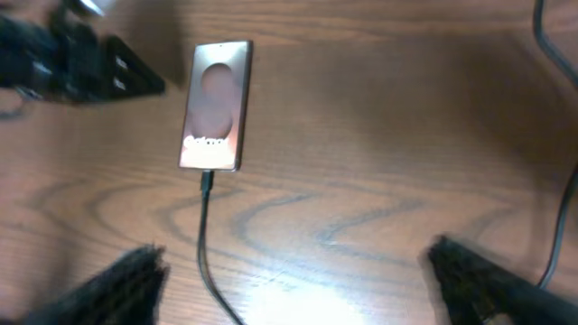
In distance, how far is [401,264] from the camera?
287mm

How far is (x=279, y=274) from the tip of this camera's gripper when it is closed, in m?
0.234

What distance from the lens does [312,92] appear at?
0.338 metres

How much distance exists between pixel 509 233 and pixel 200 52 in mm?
393

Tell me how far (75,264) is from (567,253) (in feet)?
1.751

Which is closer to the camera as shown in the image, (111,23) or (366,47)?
(366,47)

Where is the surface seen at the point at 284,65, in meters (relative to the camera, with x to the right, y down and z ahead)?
(-0.002, -0.115, 0.352)

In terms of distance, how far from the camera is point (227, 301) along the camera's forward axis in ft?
1.048

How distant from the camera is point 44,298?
372mm

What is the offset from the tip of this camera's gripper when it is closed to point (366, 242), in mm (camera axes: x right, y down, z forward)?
(82, 48, 203)

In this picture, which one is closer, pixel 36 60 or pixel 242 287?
pixel 36 60

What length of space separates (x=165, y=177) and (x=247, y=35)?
0.675 ft

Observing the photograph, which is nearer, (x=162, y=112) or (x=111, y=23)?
(x=162, y=112)

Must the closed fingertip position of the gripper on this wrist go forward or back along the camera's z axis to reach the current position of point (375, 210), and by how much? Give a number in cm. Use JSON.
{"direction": "forward", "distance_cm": 20.6}

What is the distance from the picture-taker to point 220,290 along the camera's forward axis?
0.323 m

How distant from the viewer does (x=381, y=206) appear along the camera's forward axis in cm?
30.0

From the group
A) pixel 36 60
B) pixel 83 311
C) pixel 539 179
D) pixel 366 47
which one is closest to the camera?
pixel 83 311

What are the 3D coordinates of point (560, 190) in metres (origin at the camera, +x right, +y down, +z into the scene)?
(0.253, 0.027, 0.268)

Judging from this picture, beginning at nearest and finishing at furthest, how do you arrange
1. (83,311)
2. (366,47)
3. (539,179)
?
(83,311)
(539,179)
(366,47)

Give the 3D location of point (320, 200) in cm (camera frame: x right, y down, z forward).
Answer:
(3.6, 4.3, 31.5)

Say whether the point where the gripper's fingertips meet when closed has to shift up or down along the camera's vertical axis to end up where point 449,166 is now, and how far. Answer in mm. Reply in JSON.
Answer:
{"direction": "up", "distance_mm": 29}

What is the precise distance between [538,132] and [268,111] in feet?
0.900

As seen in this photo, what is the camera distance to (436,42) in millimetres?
316

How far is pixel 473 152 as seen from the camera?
0.950ft

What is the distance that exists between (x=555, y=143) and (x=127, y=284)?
0.361 m

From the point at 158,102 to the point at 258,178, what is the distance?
174 mm

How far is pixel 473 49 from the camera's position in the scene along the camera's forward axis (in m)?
0.306
